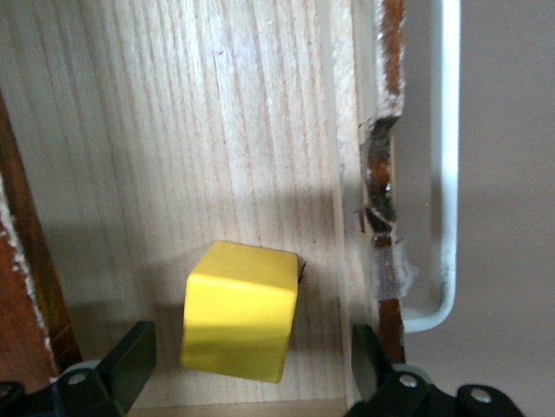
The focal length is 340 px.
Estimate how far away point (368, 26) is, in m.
0.10
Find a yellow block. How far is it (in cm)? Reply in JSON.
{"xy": [241, 287], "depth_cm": 14.2}
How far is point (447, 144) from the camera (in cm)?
14.2
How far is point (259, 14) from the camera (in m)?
0.16
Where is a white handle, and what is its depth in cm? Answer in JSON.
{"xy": [425, 317], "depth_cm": 15.9}
